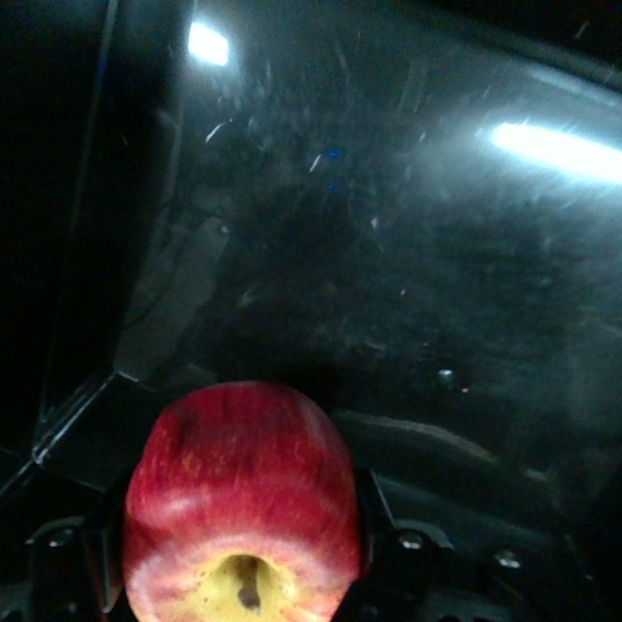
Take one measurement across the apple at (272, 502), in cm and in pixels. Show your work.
Actual span ≈ 5.7 cm
Endpoints: (126, 502), (355, 502)
Span in the image = 355 − 126 = 229 px
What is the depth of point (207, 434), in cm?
12.9
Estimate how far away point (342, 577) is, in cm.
12.0
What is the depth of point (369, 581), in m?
0.092
